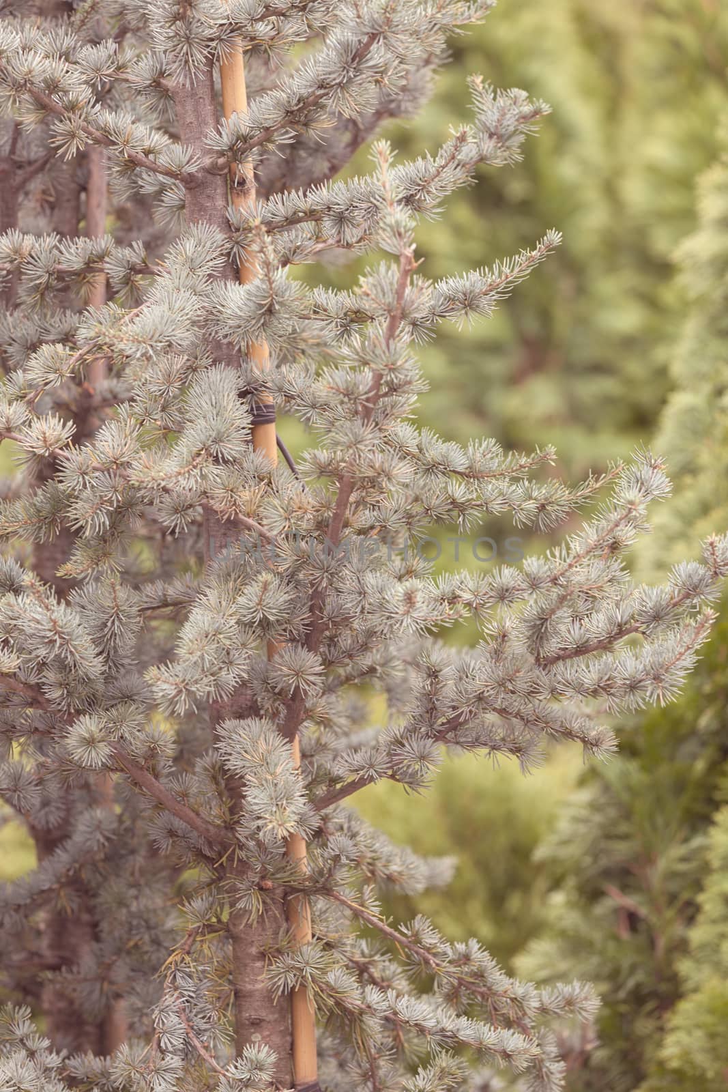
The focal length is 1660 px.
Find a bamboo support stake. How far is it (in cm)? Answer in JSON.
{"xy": [267, 441], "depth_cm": 118.0}
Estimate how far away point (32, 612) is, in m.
1.051
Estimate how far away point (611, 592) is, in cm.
111.6
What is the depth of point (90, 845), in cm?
132.6
